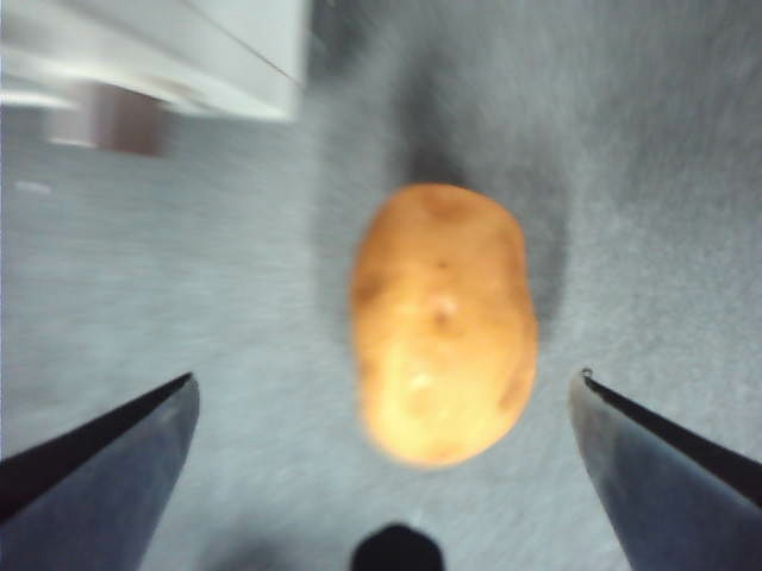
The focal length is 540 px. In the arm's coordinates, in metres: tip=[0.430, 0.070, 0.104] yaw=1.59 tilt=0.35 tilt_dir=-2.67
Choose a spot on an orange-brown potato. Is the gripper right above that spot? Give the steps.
Orange-brown potato: at (443, 322)
Spot straight below the gripper: (400, 369)
Error right in the image ≈ 0.011 m
Error up in the image ≈ 0.014 m
Image right, in the arm's axes = (cos(yaw), sin(yaw)) = (cos(1.59), sin(1.59)) = (-0.019, 1.000)
Image up, in the arm's axes = (-sin(yaw), cos(yaw)) = (-1.000, -0.019)
Move = error right × image right + error up × image up = 0.011 × (-0.019, 1.000) + 0.014 × (-1.000, -0.019) = (-0.014, 0.011) m
Target = tip + move = (0.430, 0.070) + (-0.014, 0.011) = (0.416, 0.081) m
Length of the move = √((-0.014)² + 0.011²) = 0.018 m
Lined up (within 0.02 m)? 0.018 < 0.02, so yes
